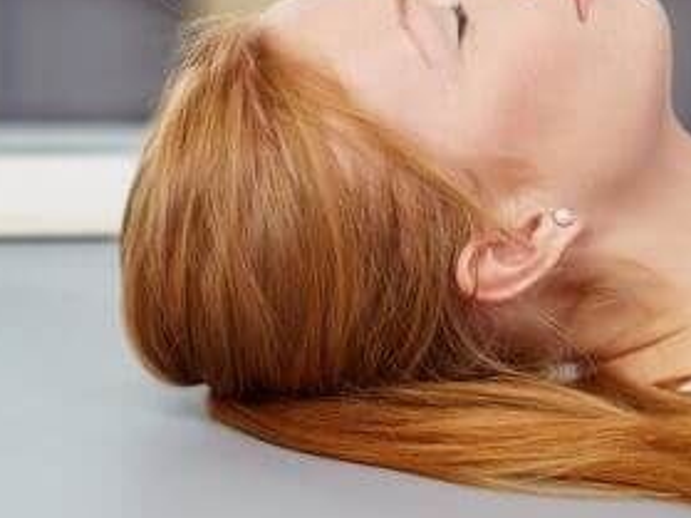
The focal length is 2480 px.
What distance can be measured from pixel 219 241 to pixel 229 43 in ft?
0.47

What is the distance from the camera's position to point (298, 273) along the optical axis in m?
1.33

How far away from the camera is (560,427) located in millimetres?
1264

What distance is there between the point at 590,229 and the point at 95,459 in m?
0.33

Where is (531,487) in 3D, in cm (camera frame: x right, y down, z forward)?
(9, 11, 123)

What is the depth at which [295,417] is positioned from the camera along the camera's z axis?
133 cm

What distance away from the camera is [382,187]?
135 centimetres

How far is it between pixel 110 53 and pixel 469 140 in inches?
181

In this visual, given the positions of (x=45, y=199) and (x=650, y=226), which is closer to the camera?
(x=650, y=226)

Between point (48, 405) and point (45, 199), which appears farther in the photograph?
point (45, 199)

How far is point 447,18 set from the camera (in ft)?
4.66

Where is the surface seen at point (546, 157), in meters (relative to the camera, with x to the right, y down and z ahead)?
(0.11, -0.06, 1.40)

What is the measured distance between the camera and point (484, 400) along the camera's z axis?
1.32 meters

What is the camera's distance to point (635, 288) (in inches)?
56.6

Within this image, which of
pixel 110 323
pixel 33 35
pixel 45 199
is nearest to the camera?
pixel 110 323

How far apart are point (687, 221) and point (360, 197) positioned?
224 millimetres

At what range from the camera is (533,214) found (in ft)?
4.58

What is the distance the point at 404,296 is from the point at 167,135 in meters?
0.16

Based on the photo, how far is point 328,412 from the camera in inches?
52.5

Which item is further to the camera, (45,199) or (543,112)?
(45,199)

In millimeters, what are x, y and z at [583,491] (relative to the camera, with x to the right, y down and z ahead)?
(117, 115, 1223)

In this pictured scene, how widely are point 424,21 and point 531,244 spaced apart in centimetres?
14

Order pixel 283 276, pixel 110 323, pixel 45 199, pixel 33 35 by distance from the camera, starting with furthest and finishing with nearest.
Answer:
pixel 33 35 → pixel 45 199 → pixel 110 323 → pixel 283 276
